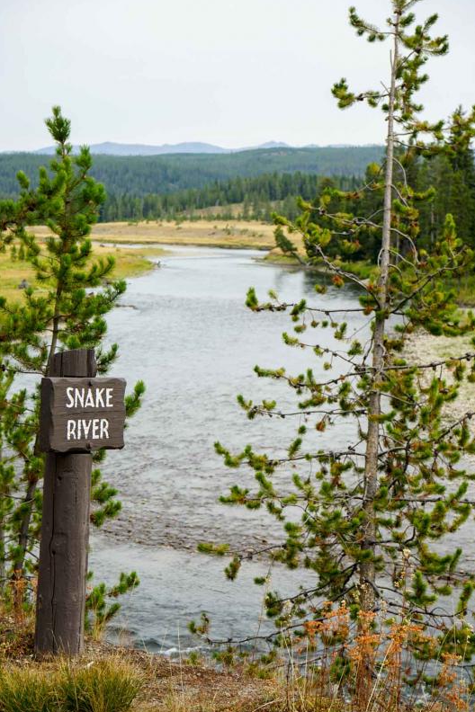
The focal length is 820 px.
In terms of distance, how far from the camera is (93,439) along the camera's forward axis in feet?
19.0

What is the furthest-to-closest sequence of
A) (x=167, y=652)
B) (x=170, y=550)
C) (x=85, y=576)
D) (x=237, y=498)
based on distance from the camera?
(x=170, y=550), (x=167, y=652), (x=237, y=498), (x=85, y=576)

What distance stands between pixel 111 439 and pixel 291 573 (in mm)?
9536

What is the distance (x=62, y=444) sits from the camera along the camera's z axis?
5623 millimetres

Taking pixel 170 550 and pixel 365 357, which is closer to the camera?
pixel 365 357

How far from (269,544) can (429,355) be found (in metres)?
21.7

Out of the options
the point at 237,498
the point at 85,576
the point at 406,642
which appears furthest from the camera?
the point at 237,498

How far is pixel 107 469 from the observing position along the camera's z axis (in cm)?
1974

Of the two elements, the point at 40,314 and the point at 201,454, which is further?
the point at 201,454

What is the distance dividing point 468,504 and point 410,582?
4032 mm

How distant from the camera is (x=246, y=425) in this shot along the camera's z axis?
2373cm

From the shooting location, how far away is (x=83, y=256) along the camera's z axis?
9.56 metres

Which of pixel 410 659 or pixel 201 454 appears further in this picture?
pixel 201 454

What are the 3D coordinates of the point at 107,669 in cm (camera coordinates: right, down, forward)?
(-83, 200, 522)

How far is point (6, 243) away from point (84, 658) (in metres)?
5.40

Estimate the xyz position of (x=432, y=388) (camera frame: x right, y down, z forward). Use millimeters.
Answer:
(1932, 326, 8133)

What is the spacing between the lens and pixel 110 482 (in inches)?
739

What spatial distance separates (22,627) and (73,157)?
17.6 ft

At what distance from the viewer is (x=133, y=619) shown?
1237 cm

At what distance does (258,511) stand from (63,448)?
12751 millimetres

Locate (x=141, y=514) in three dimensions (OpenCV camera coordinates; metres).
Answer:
(-1.99, 3.30, 17.03)

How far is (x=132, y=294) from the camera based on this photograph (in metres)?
57.4

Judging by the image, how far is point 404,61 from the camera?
29.3 ft
